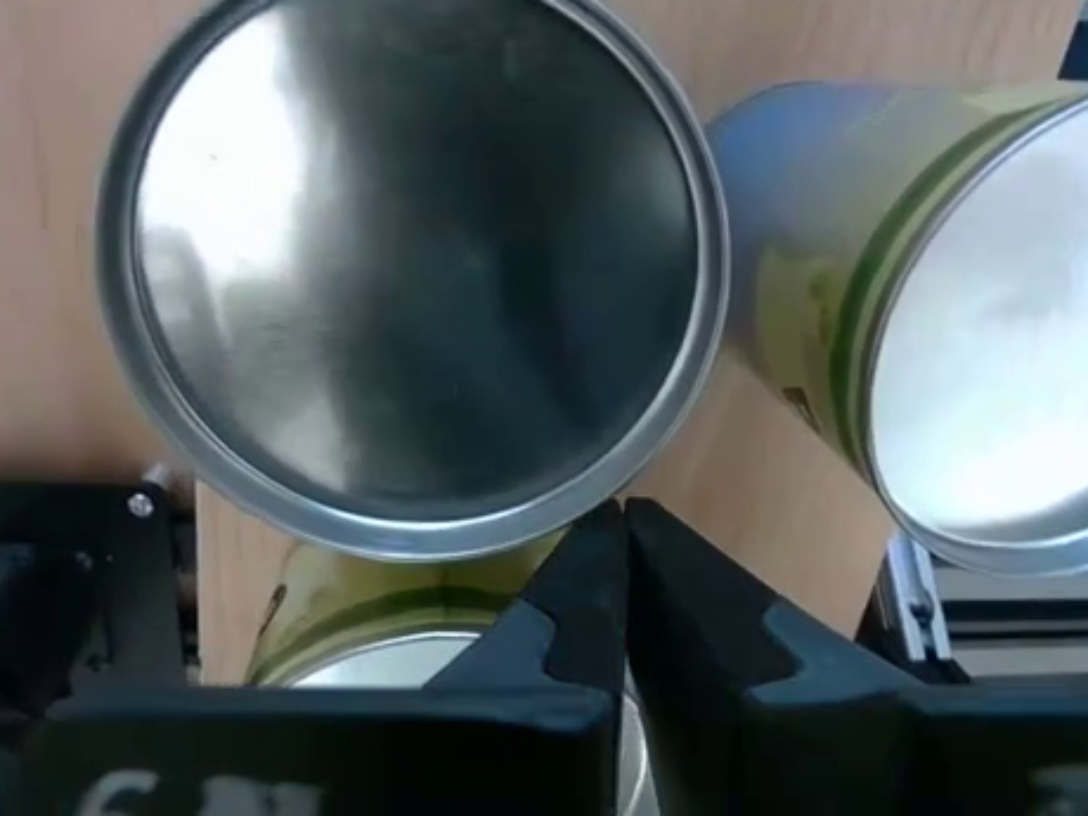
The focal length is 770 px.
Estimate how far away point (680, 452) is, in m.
0.207
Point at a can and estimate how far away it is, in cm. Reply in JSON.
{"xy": [1015, 261], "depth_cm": 9.6}
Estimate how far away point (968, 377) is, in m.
0.102
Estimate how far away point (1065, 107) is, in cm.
8.9
